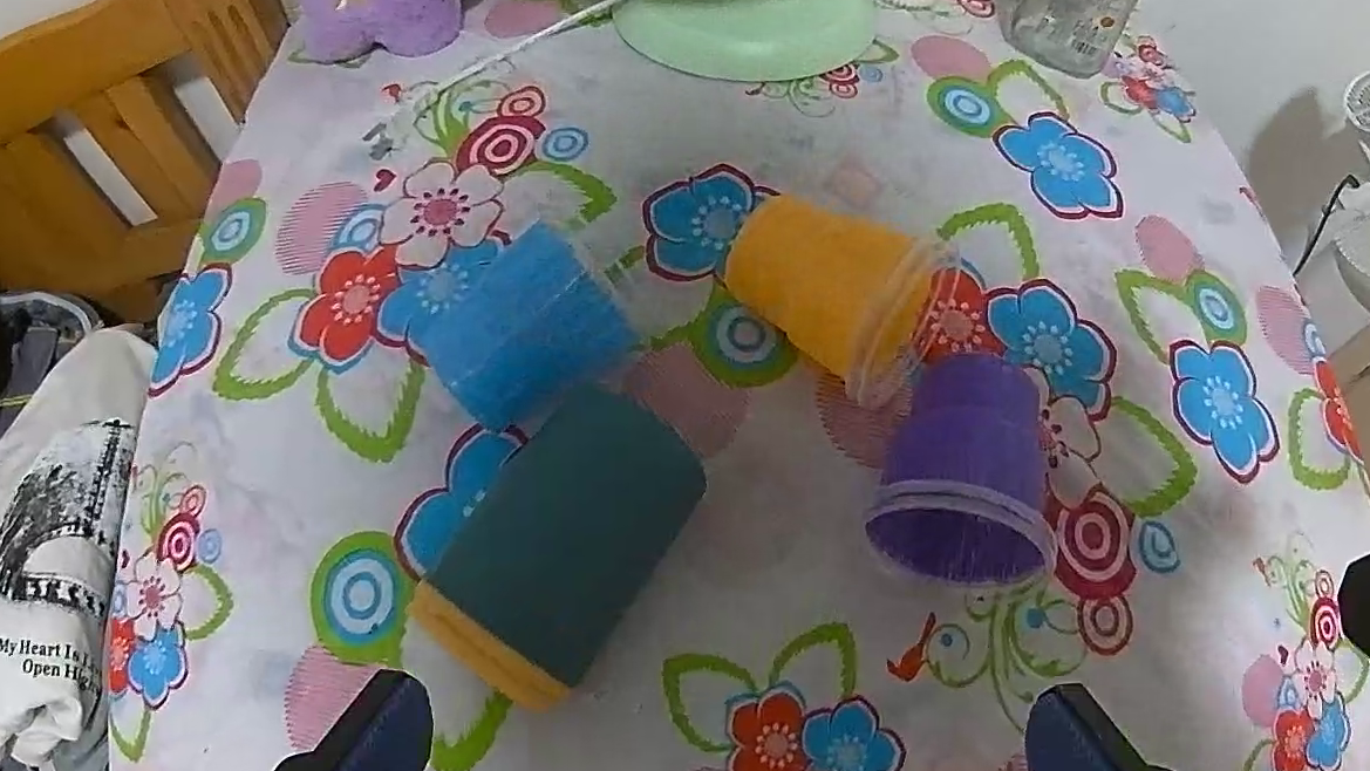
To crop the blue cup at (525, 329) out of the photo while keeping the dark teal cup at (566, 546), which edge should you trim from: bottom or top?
top
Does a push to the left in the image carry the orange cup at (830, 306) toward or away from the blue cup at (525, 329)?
toward
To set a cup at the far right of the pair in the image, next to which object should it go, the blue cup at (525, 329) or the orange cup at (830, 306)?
the orange cup
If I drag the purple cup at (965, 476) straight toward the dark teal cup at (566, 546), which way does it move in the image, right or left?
left
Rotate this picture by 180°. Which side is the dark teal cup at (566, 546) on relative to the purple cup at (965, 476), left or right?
right
